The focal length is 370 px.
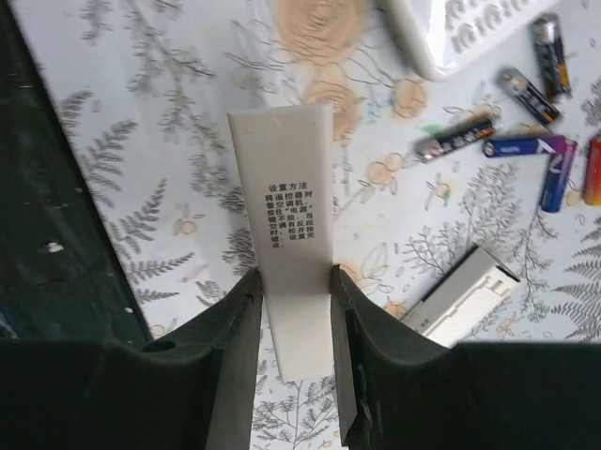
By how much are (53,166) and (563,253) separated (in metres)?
0.308

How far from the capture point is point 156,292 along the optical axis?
0.204 meters

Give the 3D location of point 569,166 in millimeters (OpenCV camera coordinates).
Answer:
(151, -35, 205)

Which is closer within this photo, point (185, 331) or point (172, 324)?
point (185, 331)

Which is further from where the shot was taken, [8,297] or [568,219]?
[568,219]

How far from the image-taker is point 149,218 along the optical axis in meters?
0.182

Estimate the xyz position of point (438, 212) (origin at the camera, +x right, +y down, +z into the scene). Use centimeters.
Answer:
(7.9, -1.0, 21.3)

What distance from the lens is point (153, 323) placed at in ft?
0.704

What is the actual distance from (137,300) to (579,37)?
0.263 m

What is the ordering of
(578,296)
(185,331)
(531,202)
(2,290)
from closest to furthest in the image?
(185,331), (2,290), (531,202), (578,296)

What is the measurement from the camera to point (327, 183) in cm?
11.5

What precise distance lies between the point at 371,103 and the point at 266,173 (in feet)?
0.290

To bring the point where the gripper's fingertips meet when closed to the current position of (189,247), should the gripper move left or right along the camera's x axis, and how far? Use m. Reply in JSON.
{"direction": "left", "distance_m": 0.057}

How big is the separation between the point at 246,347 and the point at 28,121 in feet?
0.466

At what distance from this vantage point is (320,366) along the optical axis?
19.0 cm

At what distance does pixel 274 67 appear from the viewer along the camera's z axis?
0.158 metres

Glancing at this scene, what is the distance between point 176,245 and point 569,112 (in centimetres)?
22.1

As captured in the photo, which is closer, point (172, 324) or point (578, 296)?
point (172, 324)

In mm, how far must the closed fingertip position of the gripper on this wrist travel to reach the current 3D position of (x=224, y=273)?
71

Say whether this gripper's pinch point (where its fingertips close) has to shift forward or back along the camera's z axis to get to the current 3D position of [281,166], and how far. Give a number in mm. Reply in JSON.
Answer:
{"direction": "back", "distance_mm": 41}

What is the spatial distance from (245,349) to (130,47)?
12.8cm

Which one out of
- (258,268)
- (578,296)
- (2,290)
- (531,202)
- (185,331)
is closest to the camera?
(185,331)

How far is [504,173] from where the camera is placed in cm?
20.9

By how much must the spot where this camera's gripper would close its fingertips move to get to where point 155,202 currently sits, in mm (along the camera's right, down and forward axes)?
(-69, -32, 29)

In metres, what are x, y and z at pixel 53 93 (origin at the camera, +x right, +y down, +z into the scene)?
(-0.100, -0.055, 0.147)

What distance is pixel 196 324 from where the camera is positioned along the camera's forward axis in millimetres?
88

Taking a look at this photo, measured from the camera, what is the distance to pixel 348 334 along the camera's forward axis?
3.37 inches
